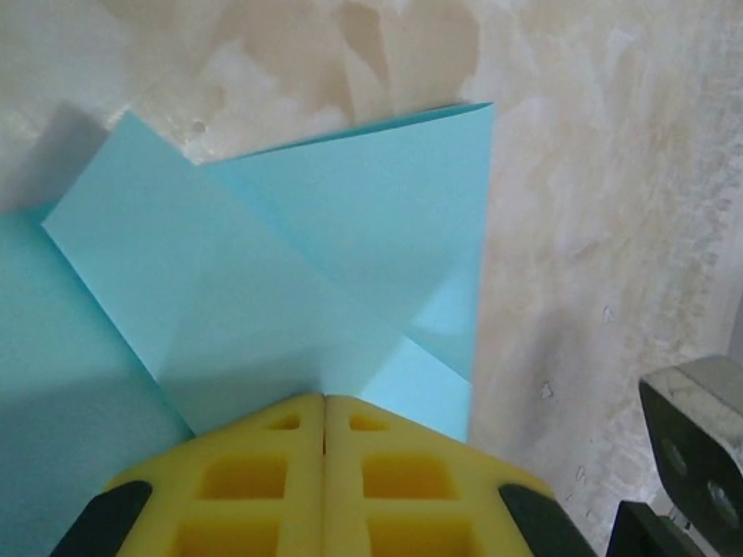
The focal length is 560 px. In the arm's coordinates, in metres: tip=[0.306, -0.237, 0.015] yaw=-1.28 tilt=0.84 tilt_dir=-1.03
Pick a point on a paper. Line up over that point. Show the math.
Paper: pixel (32, 403)
Where the gripper would land: (312, 417)
Error right in the picture ≈ -0.042 m
Error up in the picture ≈ 0.022 m
Picture right, in the arm's axes = (cos(yaw), sin(yaw)) = (cos(-1.28), sin(-1.28)) = (0.287, -0.958)
Picture up, in the arm's axes = (-sin(yaw), cos(yaw)) = (0.958, 0.287)
Move = error right · picture right + error up · picture up = -0.042 · (0.287, -0.958) + 0.022 · (0.958, 0.287) = (0.009, 0.047) m
Goal = tip + move = (0.306, -0.237) + (0.009, 0.047) = (0.315, -0.190) m
Distance to move = √(0.009² + 0.047²) = 0.048 m
Lined up before moving (within 0.02 m)? 0.048 ≥ 0.02, so no
